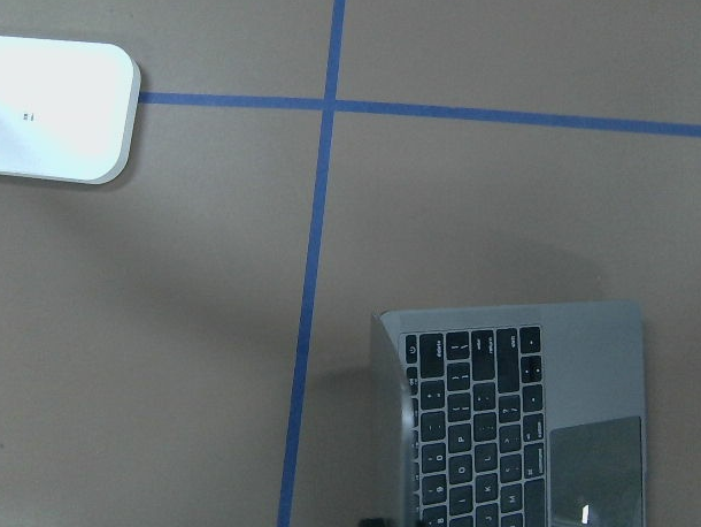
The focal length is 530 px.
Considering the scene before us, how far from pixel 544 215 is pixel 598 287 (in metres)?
0.070

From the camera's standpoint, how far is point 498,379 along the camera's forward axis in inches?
14.40

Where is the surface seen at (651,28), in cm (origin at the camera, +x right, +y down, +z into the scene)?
(24.9, -19.5, 43.8)

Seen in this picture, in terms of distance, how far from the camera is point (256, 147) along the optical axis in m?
0.458

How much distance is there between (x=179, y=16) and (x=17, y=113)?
0.165m

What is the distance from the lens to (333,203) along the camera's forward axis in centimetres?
44.5

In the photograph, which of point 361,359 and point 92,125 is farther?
point 92,125

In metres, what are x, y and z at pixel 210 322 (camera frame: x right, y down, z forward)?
(-0.117, 0.049, 0.447)

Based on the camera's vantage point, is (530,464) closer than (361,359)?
Yes

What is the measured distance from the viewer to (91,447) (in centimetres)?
44.6

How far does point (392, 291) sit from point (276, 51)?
23.3cm

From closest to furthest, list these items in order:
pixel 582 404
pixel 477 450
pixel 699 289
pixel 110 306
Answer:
pixel 477 450 < pixel 582 404 < pixel 699 289 < pixel 110 306

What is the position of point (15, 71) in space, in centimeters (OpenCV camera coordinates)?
(-29.5, -16.9, 47.0)

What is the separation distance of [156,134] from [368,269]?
221mm

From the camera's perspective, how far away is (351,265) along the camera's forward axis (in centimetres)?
43.8

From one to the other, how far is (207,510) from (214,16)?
421mm

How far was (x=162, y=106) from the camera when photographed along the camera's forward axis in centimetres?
47.0

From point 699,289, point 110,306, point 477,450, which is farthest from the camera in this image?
point 110,306

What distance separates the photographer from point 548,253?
1.398 ft

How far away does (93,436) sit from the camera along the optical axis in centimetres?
44.7

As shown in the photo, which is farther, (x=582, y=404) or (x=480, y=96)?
(x=480, y=96)

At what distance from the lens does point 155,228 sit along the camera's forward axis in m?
0.459

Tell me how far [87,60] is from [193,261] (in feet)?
0.658
